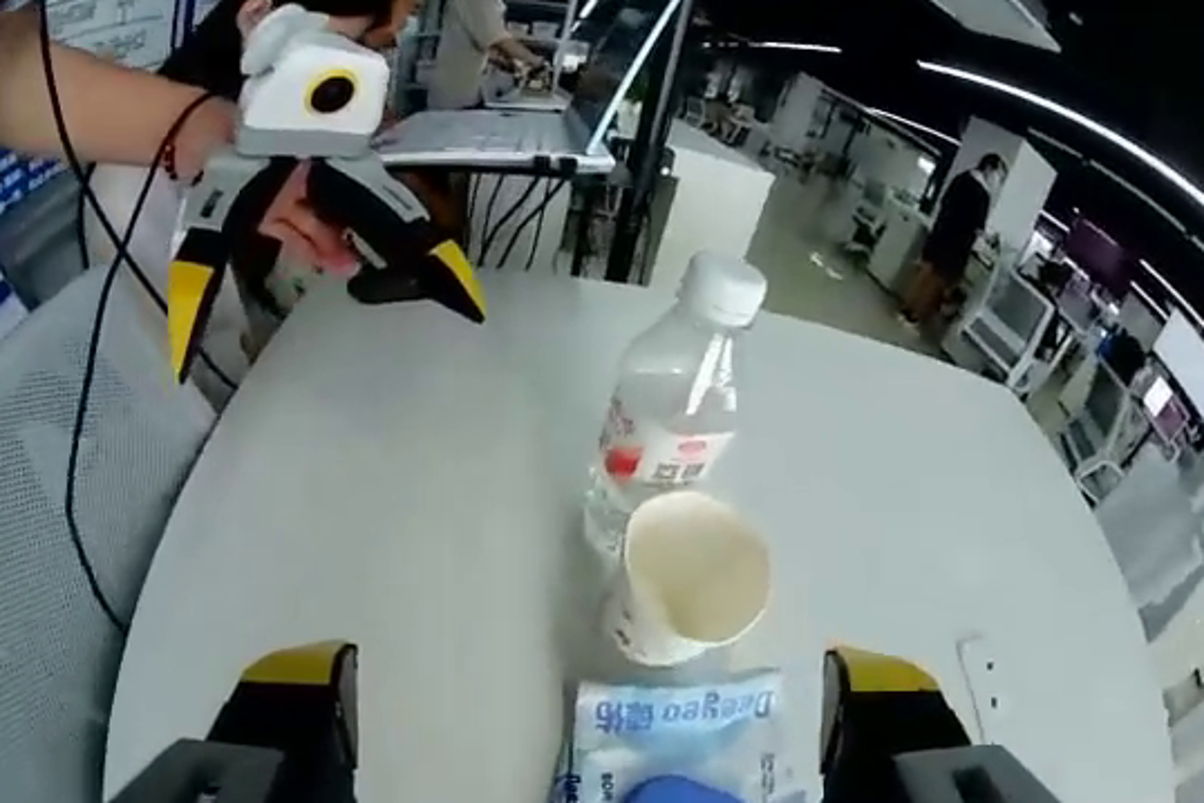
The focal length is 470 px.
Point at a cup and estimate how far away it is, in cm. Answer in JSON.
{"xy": [692, 580], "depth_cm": 18.7}
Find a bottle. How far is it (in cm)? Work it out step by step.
Location: (668, 430)
Edge pixels: (616, 390), (734, 423)
Size in pixels = √((734 − 616)² + (423 − 390)²) = 123 px
Actual size ≈ 5.5 cm
Distance = focal length × actual size / size in pixels = 470 × 5.5 / 123 = 21.0 cm
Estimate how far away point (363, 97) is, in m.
0.166
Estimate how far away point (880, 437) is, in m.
0.427
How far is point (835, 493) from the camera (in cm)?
35.5
